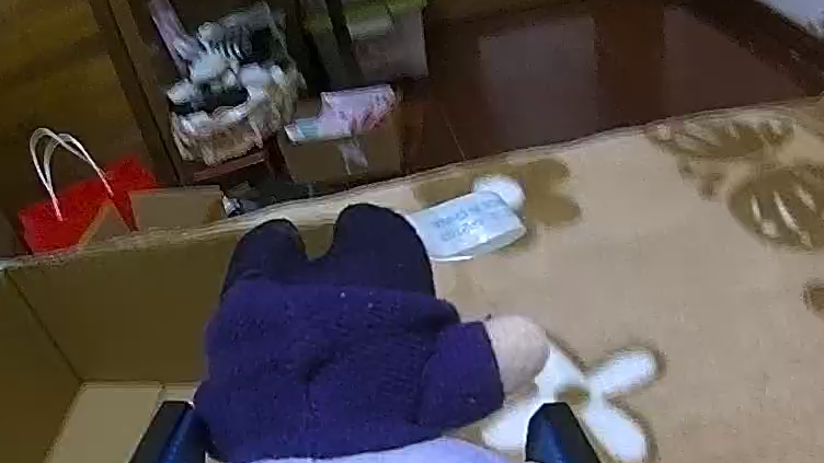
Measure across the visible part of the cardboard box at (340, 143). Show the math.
Actual size ≈ 24.2 cm
Edge pixels: (278, 145), (401, 143)
Apparent size = √((401 - 278)² + (145 - 143)²) = 123 px
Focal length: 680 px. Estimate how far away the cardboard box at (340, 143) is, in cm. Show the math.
Distance = focal length × actual size / apparent size = 680 × 24.2 / 123 = 133.8 cm
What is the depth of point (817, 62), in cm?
133.4
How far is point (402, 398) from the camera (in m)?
0.100
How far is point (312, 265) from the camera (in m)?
0.117
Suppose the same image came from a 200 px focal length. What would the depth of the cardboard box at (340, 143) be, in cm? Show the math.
Distance = focal length × actual size / apparent size = 200 × 24.2 / 123 = 39.3 cm
